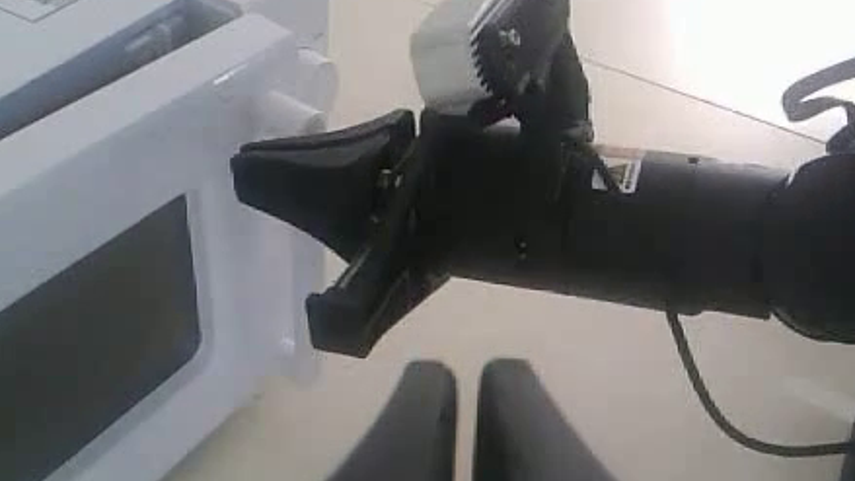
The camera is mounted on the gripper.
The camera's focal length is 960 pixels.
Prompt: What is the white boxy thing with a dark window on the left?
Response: A microwave or small oven

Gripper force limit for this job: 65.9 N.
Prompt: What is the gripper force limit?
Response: 65.9 N

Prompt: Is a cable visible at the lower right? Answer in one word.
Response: Yes

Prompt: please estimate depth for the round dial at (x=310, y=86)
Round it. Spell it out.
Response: fifty-one centimetres

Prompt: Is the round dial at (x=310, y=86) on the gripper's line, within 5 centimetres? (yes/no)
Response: no

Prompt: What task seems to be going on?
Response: Opening or closing an appliance door

